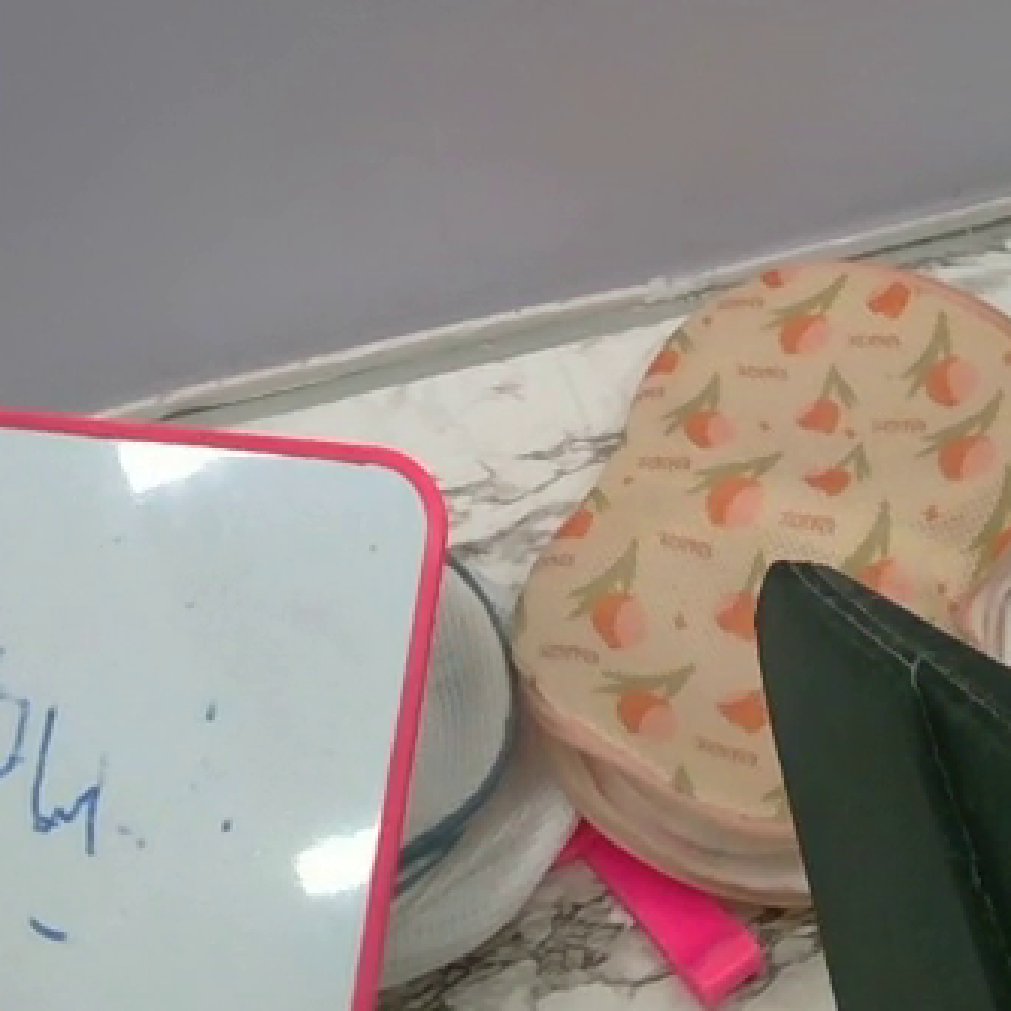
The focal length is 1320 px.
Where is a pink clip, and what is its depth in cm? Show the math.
Pixel: (661, 909)
Edges: (611, 838), (744, 987)
Span in pixels = sqrt((744 - 611)^2 + (987 - 838)^2) = 200 px
Physical span ≈ 6.6 cm
Distance from the camera = focal length * physical span / span in pixels = 1320 * 6.6 / 200 = 43.6 cm
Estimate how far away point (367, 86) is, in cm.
60.6
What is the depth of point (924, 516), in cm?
53.0
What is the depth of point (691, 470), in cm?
55.0
